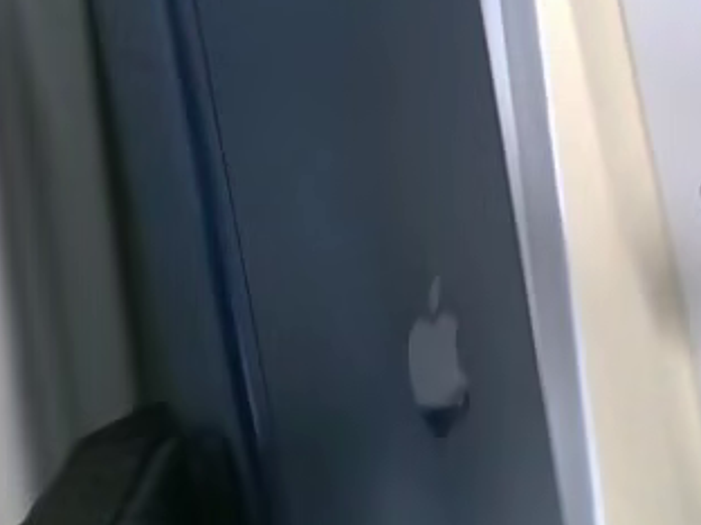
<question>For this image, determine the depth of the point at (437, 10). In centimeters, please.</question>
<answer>~13.2 centimeters</answer>
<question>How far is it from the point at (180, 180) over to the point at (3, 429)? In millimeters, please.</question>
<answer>~35 millimeters</answer>
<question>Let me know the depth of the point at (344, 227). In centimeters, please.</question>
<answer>~9.8 centimeters</answer>
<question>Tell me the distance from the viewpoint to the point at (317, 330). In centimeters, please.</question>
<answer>~9.0 centimeters</answer>
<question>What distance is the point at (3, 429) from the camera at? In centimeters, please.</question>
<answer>~9.6 centimeters</answer>
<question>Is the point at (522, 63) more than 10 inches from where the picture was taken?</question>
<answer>no</answer>
